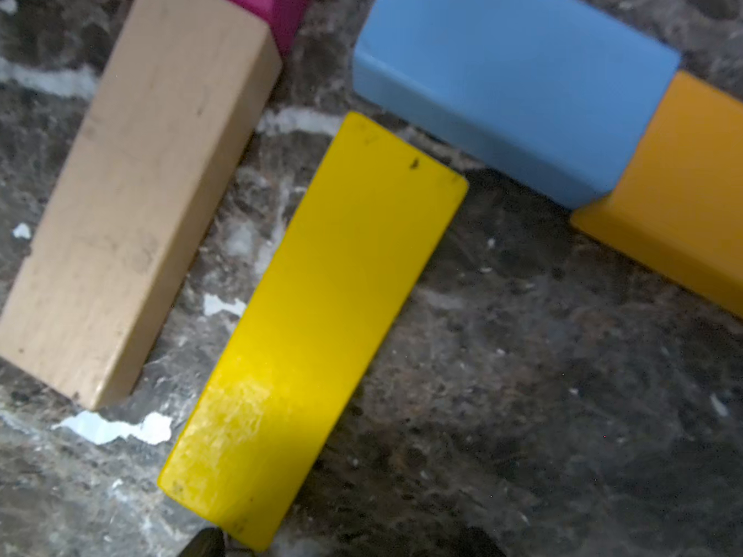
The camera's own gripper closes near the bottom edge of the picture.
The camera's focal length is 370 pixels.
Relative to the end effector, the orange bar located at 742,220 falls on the right.
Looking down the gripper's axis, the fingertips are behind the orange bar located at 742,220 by 1.5 cm.
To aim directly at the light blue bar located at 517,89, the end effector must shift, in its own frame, up.
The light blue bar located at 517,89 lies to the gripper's right.
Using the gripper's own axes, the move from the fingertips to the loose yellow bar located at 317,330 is 0.5 cm left, 5.2 cm up and 1.0 cm forward.
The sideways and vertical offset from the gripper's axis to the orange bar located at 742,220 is 8.1 cm right and 7.3 cm up.
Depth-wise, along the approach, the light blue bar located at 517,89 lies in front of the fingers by 2.6 cm.
